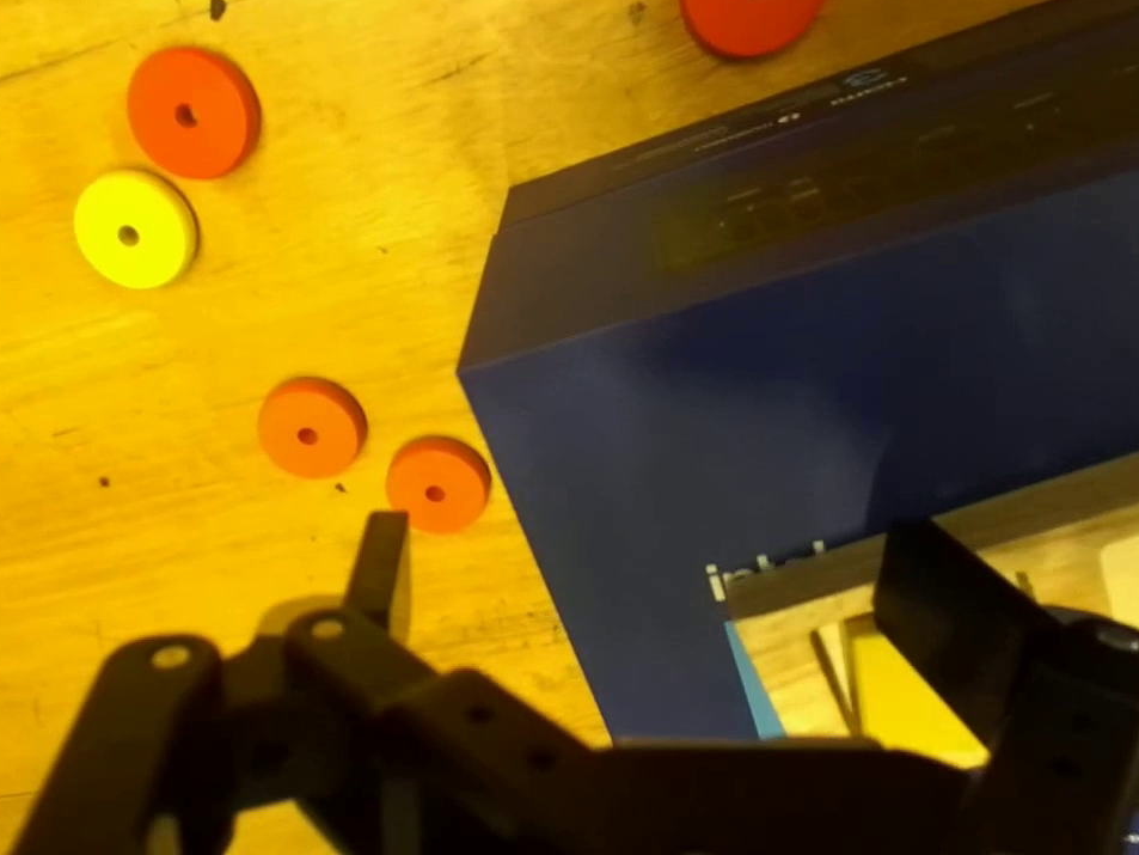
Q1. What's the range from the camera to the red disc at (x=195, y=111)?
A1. The camera is 25.6 centimeters from the red disc at (x=195, y=111).

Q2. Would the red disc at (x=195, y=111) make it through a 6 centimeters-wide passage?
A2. Yes.

